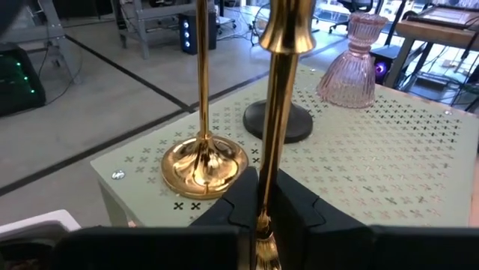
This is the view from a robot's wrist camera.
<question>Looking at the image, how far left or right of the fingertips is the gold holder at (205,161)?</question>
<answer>Looks like 0.036 metres to the left.</answer>
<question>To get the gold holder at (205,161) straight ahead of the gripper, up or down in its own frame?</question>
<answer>Move down.</answer>
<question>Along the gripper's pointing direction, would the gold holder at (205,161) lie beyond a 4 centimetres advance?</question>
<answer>Yep</answer>
